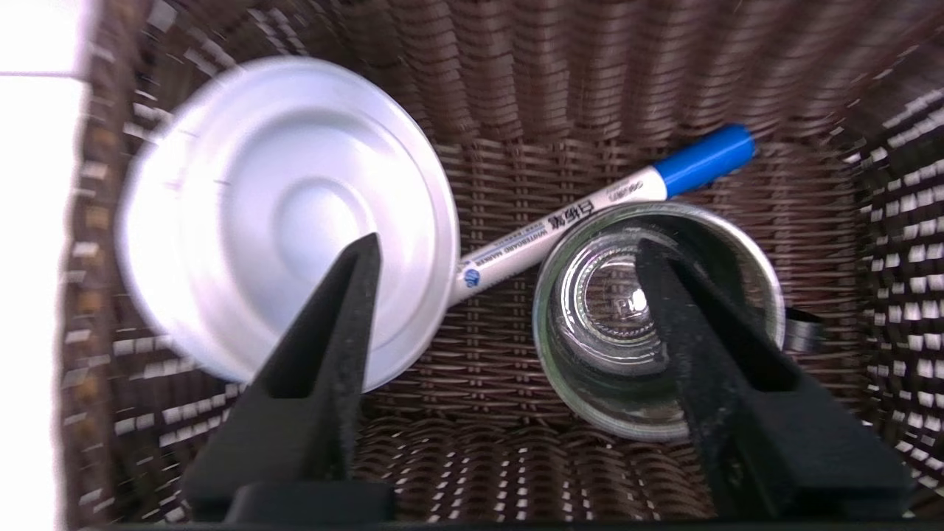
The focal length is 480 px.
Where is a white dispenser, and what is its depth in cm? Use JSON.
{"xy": [287, 220], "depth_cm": 15.5}
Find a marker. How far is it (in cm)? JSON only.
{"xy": [536, 240], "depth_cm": 20.5}
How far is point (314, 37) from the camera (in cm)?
16.8
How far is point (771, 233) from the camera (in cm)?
20.8
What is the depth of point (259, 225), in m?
0.14
